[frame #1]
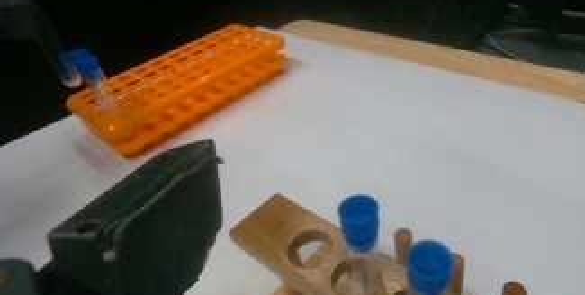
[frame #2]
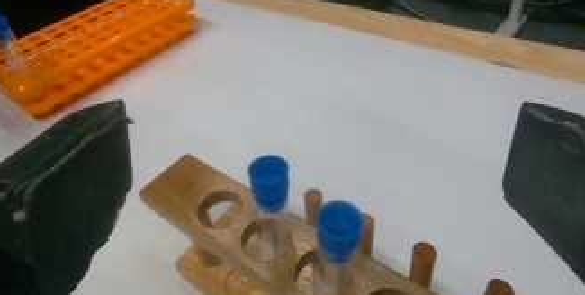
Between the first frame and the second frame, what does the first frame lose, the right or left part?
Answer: right
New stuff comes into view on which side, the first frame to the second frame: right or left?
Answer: right
